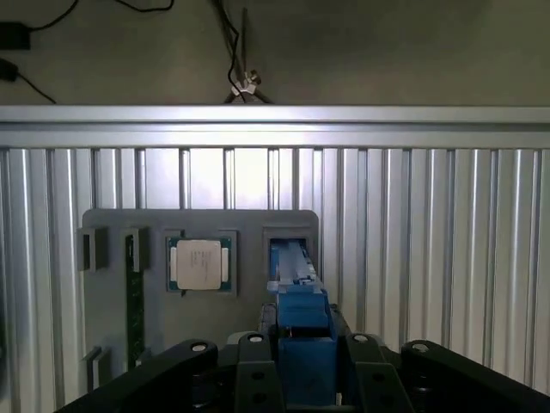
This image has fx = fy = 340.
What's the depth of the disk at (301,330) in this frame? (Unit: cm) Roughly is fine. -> Around 12 centimetres.
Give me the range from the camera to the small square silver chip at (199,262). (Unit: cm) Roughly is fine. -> Around 28 centimetres.
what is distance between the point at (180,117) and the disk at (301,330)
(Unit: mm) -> Around 234 millimetres.
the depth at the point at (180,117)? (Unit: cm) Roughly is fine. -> Around 30 centimetres.
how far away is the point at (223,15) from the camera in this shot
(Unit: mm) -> Around 1087 millimetres.
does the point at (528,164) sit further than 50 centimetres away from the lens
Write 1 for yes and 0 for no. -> 0
